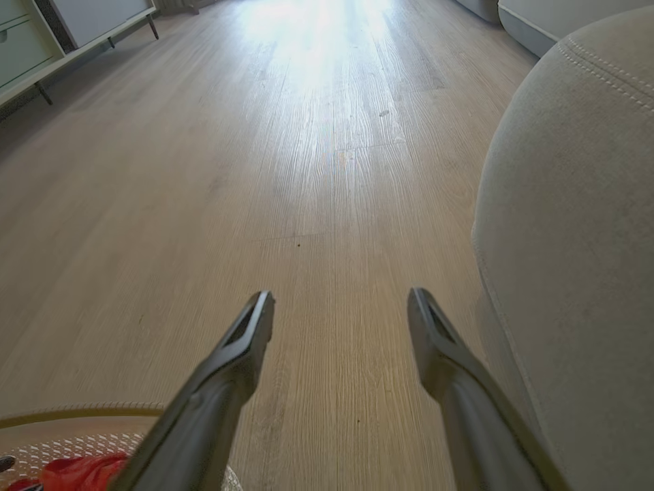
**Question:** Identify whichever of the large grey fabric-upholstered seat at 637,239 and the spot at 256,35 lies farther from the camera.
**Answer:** The spot at 256,35.

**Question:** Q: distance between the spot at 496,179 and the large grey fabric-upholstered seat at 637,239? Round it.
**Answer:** 16 cm.

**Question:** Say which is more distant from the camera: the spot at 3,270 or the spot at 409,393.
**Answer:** The spot at 3,270.

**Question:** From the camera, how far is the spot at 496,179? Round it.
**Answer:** 31 cm.

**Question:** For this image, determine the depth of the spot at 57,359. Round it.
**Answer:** 54 cm.

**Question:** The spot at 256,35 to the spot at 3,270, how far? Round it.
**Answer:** 165 cm.

